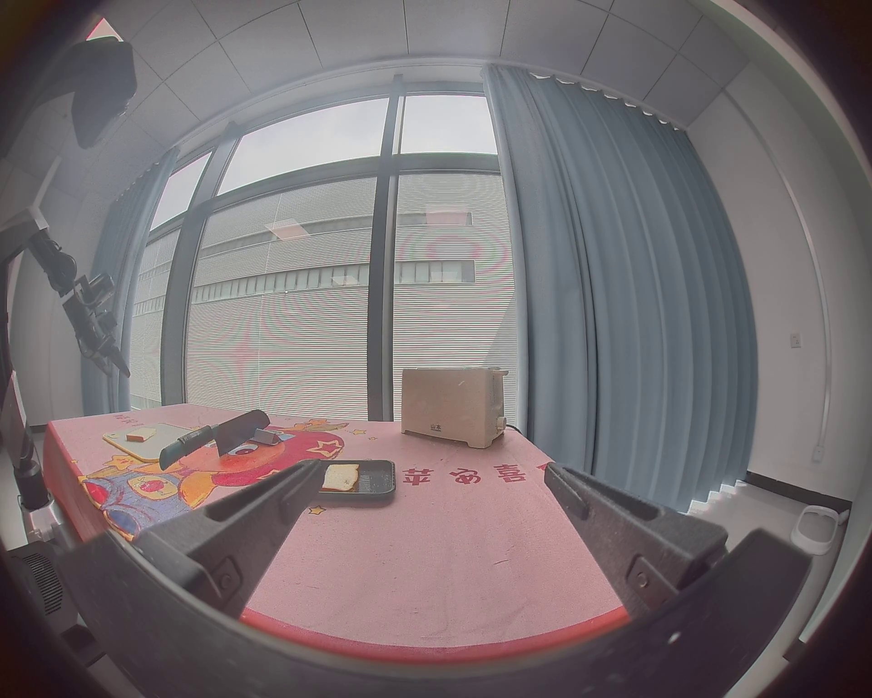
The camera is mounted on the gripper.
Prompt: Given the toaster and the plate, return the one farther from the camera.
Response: The toaster.

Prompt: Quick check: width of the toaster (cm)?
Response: 15.1 cm.

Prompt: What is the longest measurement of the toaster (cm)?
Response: 23.7 cm.

